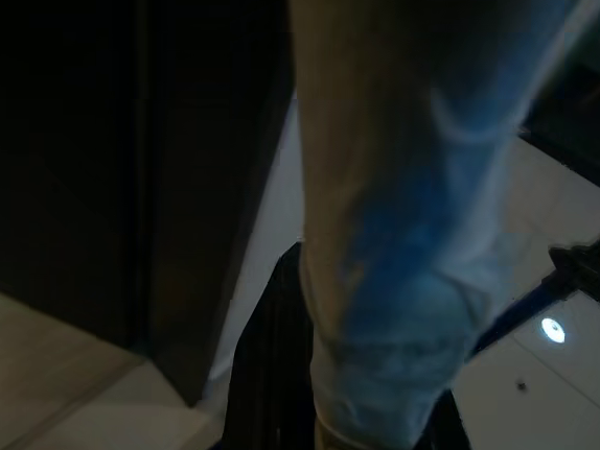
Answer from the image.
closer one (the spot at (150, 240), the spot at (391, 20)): the spot at (391, 20)
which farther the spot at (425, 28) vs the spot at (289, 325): the spot at (425, 28)
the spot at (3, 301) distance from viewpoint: 87 cm
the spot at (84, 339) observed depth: 87 cm
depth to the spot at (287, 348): 7 cm
